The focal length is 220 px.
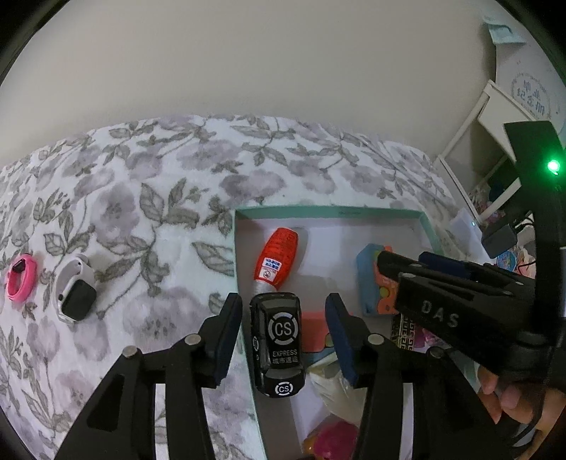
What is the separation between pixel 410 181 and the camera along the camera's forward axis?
1.034 feet

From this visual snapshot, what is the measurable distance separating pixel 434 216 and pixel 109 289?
43.3 centimetres

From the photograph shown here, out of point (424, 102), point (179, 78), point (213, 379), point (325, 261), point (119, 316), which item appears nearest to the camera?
point (213, 379)

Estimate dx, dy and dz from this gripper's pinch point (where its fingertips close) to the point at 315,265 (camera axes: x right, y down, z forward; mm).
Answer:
(31, -15, 66)

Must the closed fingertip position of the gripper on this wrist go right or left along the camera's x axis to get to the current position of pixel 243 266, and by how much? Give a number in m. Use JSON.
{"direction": "left", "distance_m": 0.032}

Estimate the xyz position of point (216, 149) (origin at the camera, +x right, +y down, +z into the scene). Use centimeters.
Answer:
(-8.3, -12.0, 25.0)

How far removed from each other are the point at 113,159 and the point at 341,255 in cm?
31.3

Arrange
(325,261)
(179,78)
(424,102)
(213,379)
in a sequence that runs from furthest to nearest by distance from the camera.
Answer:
1. (424,102)
2. (179,78)
3. (325,261)
4. (213,379)

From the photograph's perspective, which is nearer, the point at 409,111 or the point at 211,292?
the point at 211,292

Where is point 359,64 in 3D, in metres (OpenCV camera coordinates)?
(0.129, -0.297, 0.254)

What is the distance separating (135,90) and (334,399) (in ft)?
1.516

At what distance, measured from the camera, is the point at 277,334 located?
118 millimetres

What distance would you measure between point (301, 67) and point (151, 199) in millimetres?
293

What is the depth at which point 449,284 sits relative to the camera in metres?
0.086

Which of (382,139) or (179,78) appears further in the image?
(382,139)

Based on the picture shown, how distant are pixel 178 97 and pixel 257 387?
0.389m

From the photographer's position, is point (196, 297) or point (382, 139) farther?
point (382, 139)

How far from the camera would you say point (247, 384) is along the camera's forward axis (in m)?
0.138

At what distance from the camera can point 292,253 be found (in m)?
0.178

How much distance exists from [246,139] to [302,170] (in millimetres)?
90

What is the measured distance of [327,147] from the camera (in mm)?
301

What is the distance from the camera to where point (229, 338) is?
8.2cm

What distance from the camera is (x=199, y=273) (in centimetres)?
17.3

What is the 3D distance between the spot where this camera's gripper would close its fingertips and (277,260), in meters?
0.045

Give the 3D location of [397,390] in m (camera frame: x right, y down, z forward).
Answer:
(0.034, 0.044, 0.047)

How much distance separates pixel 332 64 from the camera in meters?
0.255

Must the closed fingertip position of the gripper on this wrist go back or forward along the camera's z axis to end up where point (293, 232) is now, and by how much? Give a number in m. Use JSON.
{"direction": "forward", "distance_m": 0.054}
